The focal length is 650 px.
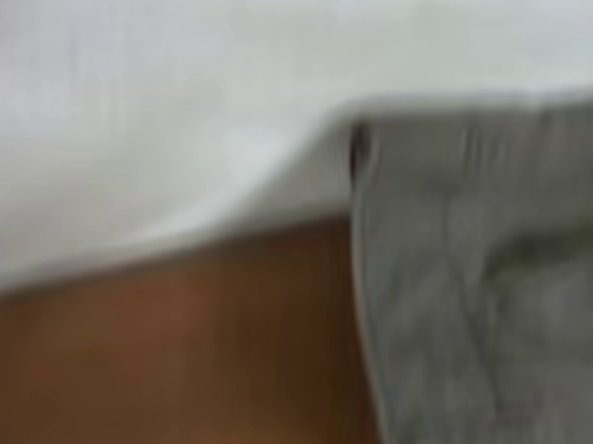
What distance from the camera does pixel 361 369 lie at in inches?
9.82

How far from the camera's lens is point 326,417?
0.802 feet

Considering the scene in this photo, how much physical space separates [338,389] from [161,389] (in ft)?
0.23

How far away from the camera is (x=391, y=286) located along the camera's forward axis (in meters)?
0.26

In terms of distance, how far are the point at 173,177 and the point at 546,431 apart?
0.17m

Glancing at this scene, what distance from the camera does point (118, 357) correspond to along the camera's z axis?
25.8cm

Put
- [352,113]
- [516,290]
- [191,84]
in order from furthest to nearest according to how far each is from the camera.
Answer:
[516,290]
[352,113]
[191,84]

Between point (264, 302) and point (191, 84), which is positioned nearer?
point (191, 84)

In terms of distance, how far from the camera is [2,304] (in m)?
0.27

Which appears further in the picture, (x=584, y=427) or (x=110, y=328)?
(x=110, y=328)

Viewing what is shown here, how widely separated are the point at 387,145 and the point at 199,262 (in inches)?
3.58

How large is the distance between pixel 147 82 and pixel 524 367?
173mm

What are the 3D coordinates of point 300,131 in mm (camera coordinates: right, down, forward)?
(2, -32, 227)

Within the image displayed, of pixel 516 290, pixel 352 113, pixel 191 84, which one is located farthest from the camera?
pixel 516 290

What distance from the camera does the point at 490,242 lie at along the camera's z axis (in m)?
0.26

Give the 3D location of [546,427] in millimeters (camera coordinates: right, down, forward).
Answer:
(94, 77, 237)

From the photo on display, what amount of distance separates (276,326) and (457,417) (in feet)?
0.26

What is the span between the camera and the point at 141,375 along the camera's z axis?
0.26 metres

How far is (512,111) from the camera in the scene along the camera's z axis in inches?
9.88

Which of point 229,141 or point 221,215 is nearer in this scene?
point 229,141

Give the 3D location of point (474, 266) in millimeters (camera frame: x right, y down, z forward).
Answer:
(73, 18, 260)

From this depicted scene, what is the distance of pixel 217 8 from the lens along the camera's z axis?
16.2cm

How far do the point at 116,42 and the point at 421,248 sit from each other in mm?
150
